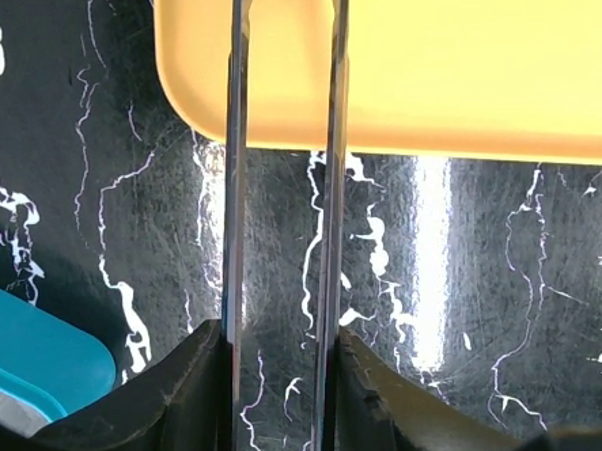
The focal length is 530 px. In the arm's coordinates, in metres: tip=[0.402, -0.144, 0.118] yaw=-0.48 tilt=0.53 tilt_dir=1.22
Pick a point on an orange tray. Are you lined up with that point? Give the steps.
Orange tray: pixel (571, 50)
Spot straight below the gripper: (299, 236)
Offset right in the image: about 0.106 m
Offset up in the image: about 0.082 m
Image right, in the arm's axes = (cos(yaw), sin(yaw)) = (cos(-0.48), sin(-0.48)) = (0.887, -0.462)
Image up, in the arm's axes = (-sin(yaw), cos(yaw)) = (0.462, 0.887)
Move = offset right * image right + offset up * image up = 0.106 * (0.887, -0.462) + 0.082 * (0.462, 0.887) = (0.132, 0.024) m
Target = tip + move = (0.402, -0.144) + (0.132, 0.024) = (0.534, -0.120) m
Length of the move = sqrt(0.132^2 + 0.024^2) = 0.134 m
Lined up (within 0.02 m)? 0.134 >= 0.02, so no
